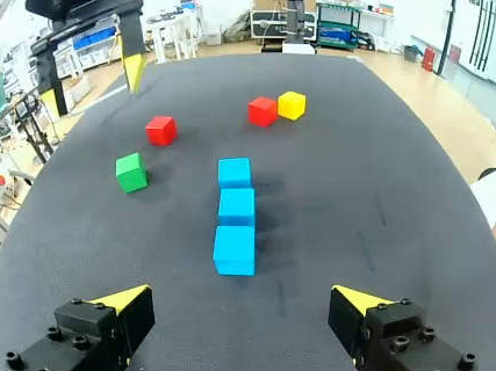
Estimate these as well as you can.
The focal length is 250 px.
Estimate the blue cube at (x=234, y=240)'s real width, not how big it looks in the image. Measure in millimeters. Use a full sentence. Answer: The blue cube at (x=234, y=240) has a width of 30 mm.
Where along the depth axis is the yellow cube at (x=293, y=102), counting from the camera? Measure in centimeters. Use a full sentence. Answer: The yellow cube at (x=293, y=102) lies at roughly 32.6 cm from the camera.
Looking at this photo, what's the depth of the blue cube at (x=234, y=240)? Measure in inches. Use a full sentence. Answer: Relative to the camera, the blue cube at (x=234, y=240) sits at a depth of 7.2 in.
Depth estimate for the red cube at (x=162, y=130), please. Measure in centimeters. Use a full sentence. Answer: From the viewpoint of this photo, the red cube at (x=162, y=130) is 29.7 cm away.
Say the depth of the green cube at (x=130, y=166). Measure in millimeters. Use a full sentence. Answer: Measured from the camera, the green cube at (x=130, y=166) is 249 mm away.
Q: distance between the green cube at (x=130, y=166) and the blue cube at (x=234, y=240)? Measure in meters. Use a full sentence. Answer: A string stretched from the green cube at (x=130, y=166) to the blue cube at (x=234, y=240) would measure 0.154 m.
